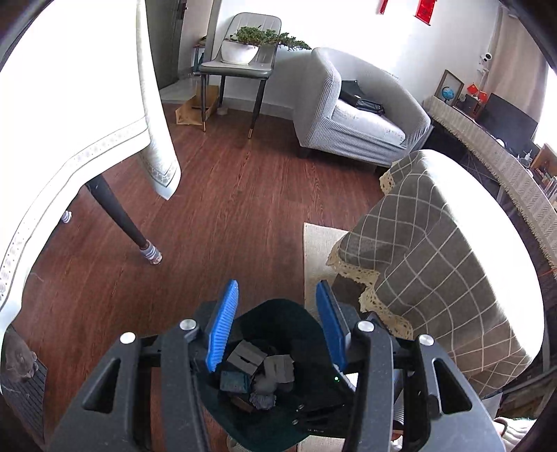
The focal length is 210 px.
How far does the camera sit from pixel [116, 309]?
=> Estimated at 0.478 m.
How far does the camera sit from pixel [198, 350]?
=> Estimated at 0.066 m.
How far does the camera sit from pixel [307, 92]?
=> Estimated at 0.942 m.
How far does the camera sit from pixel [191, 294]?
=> Estimated at 0.582 m.
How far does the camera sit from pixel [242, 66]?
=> Estimated at 0.928 m.
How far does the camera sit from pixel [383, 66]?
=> Estimated at 1.080 m.
